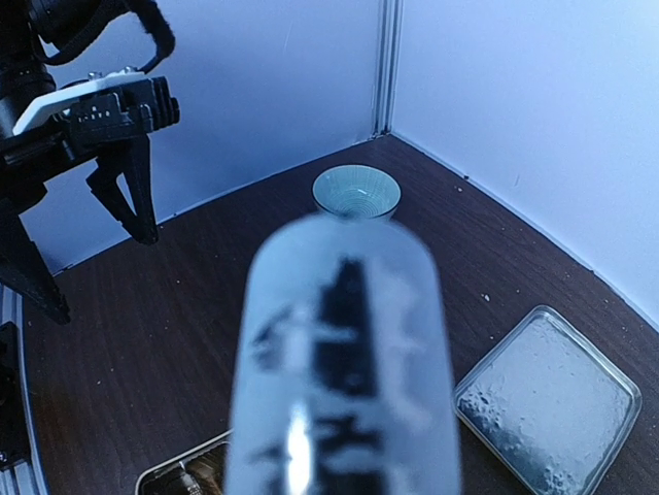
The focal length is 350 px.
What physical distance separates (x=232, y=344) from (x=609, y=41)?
22.51 inches

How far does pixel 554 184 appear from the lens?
0.446m

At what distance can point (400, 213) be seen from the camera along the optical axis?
492mm

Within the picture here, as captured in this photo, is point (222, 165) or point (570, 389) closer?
point (570, 389)

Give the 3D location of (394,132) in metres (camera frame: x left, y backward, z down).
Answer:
(-0.125, -0.694, -0.233)

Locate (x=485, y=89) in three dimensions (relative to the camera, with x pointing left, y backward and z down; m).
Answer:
(-0.237, -0.477, -0.244)

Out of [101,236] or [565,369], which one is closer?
[565,369]

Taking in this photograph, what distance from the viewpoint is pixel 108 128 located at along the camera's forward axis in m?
0.124

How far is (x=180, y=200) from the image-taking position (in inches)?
20.32

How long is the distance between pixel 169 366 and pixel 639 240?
60.6 cm

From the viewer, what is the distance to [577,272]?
0.415m

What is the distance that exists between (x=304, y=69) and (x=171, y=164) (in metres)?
0.260

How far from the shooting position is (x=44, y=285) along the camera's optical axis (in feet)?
0.451

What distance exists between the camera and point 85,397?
281 mm

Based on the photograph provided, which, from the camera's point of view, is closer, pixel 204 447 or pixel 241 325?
pixel 204 447

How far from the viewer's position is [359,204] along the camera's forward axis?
0.471m

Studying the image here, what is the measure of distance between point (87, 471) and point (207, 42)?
0.531 m

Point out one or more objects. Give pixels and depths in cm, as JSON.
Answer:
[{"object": "metal lid", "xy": [547, 397], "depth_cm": 29.3}]
